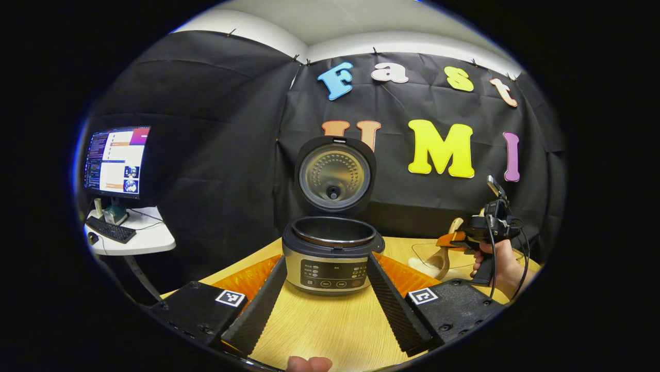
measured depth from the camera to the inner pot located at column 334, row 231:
0.428m
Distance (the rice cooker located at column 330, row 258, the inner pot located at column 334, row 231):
0.183m
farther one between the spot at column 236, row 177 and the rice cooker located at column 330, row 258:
the spot at column 236, row 177
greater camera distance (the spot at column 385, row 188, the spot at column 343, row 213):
the spot at column 385, row 188
